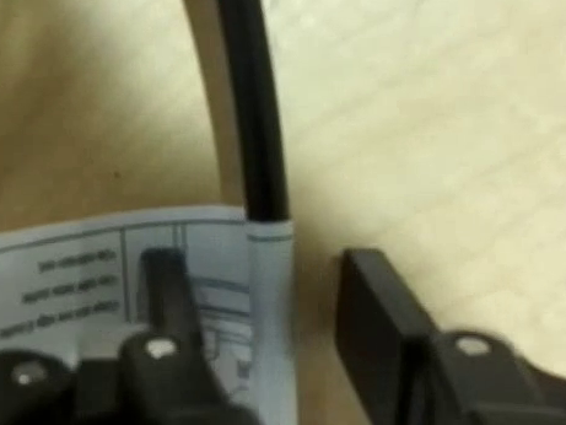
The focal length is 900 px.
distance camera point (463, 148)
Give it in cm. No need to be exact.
I'd say 18 centimeters.
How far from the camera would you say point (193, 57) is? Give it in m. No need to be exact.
Maybe 0.16 meters.
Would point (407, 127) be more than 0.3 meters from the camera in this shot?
no
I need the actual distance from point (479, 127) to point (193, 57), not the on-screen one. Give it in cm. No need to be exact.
roughly 5 centimeters
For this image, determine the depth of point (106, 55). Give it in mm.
Somewhere near 161 millimeters.
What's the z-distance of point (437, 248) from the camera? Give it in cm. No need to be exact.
18 centimeters or so.
